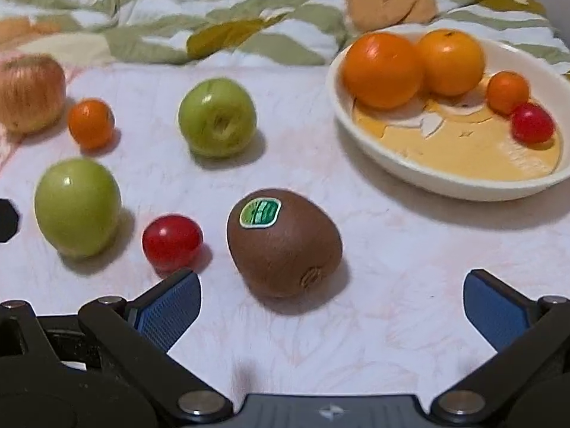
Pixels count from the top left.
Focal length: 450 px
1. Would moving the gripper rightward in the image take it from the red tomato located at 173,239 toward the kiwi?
yes
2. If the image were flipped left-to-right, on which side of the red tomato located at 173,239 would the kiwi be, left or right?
left
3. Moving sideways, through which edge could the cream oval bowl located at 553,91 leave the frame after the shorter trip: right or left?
right
